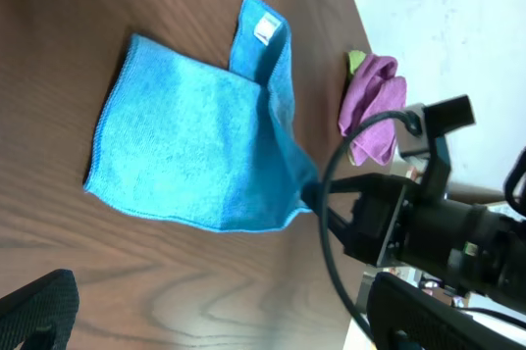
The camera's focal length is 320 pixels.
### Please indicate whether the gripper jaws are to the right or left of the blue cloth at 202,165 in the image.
Right.

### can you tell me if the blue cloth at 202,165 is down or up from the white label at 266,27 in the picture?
Down.

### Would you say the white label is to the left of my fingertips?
No.

